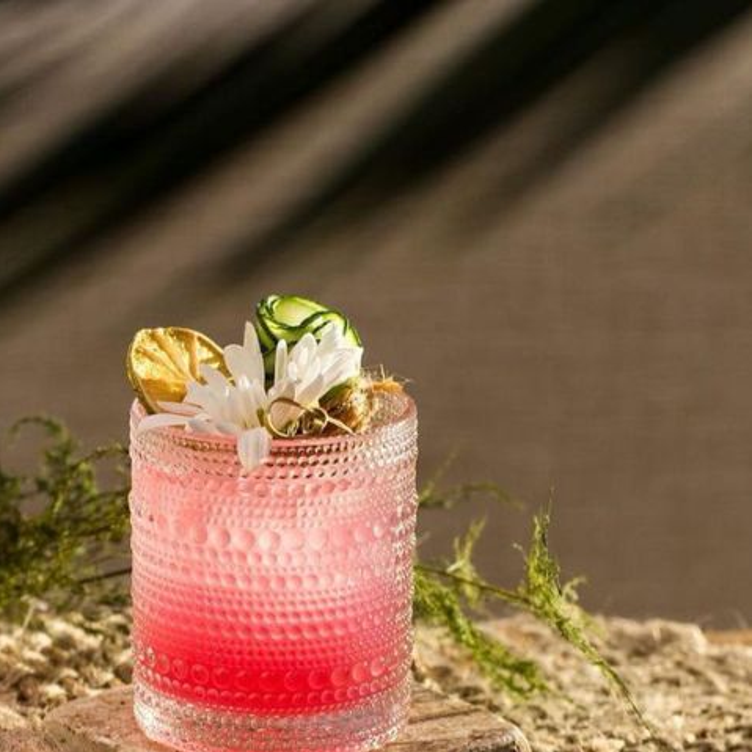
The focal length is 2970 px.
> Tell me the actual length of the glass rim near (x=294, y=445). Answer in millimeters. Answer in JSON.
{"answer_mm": 80}
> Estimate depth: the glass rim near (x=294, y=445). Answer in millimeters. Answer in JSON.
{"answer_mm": 831}
